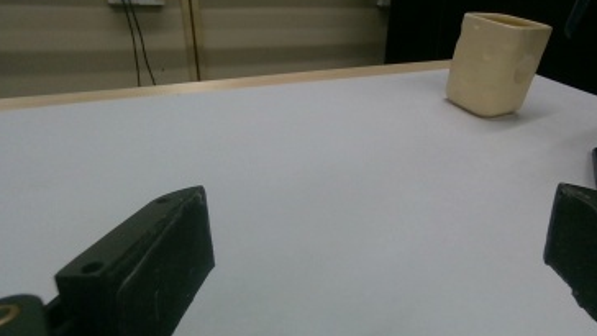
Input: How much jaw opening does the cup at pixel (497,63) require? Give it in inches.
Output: 3.9 inches.
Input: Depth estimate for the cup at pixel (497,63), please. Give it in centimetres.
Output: 39.9 centimetres.
